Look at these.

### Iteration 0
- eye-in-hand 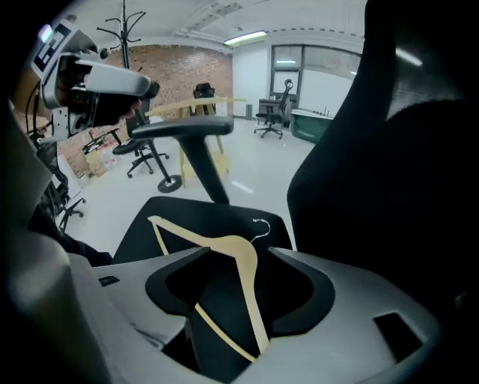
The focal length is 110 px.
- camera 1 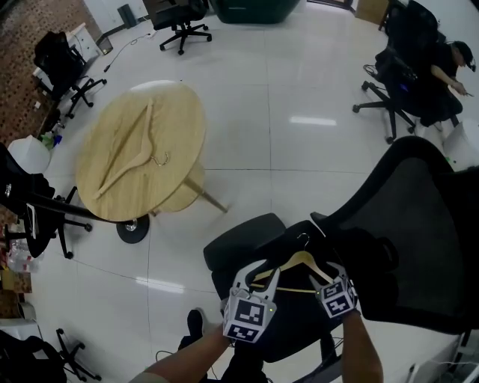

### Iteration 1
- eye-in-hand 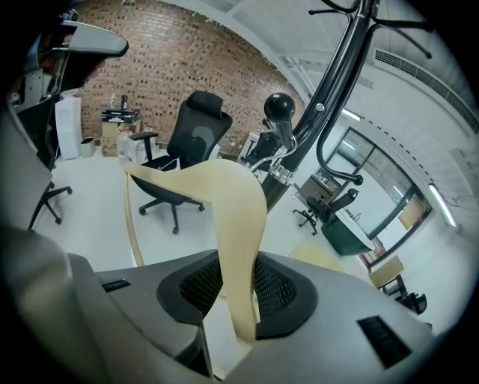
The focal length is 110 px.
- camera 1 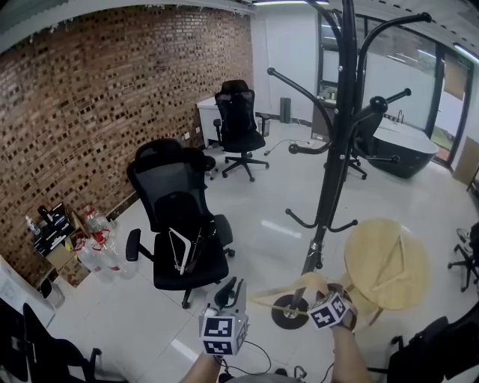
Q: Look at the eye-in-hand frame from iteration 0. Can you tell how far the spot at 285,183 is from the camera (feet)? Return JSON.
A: {"value_ft": 6}
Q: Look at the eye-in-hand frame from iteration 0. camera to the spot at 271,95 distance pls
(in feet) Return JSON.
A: {"value_ft": 16}
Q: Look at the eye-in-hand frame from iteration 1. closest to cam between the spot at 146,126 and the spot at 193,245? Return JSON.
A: {"value": "spot at 193,245"}
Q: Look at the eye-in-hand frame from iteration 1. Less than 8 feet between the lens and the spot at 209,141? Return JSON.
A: {"value": true}
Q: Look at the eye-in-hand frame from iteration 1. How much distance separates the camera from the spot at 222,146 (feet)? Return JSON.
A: {"value_ft": 14}
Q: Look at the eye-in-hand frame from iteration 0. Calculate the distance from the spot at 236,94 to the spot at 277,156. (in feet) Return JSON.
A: {"value_ft": 20}
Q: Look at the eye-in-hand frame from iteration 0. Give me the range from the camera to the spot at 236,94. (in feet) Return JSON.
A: {"value_ft": 19}
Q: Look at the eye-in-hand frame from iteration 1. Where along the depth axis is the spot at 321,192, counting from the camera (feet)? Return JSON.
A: {"value_ft": 13}
